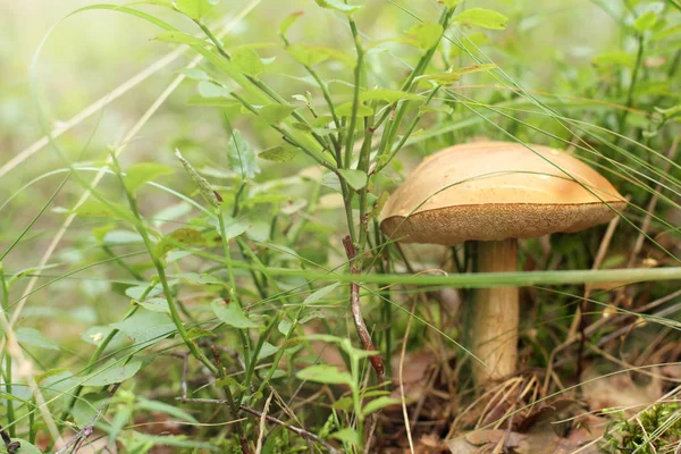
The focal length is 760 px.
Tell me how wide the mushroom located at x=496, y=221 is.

9.4 cm

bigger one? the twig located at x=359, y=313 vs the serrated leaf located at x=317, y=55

The twig

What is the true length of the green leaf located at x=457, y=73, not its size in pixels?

2.5 cm

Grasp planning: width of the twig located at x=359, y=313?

0.3 cm

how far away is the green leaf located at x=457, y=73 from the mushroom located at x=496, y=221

6.5 cm

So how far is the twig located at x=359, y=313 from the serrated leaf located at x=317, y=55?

9.1 cm

